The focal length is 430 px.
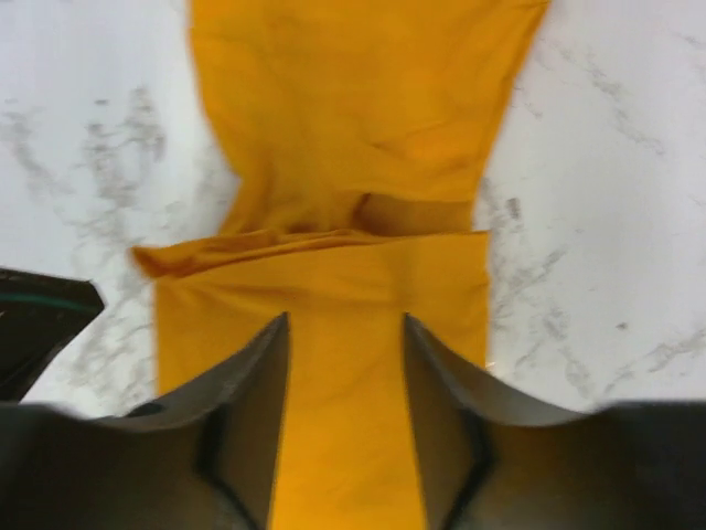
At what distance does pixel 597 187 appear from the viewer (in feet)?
0.874

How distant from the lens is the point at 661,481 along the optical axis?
0.102 feet

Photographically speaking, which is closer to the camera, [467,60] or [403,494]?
[403,494]

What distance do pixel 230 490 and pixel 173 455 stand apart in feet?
0.091

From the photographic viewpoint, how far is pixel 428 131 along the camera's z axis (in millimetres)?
268

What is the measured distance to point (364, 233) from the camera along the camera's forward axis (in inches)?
10.23

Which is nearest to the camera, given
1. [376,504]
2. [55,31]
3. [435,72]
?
[376,504]

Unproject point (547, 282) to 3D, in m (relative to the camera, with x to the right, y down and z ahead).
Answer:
(0.122, 0.010, 0.266)

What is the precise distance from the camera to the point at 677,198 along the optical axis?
0.259m

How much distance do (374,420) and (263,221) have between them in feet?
0.453

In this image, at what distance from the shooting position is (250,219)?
27.3 cm

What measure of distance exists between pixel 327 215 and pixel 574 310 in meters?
0.162

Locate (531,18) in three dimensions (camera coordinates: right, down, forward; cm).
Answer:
(11.6, -15.9, 27.3)

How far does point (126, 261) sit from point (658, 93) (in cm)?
37.1

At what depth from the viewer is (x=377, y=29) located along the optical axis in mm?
271

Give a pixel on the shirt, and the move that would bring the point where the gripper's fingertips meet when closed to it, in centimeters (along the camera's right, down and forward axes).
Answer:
(353, 133), offset (0.4, -10.3, 11.8)

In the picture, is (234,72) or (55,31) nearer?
(234,72)

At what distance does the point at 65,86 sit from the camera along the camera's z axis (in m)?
0.329
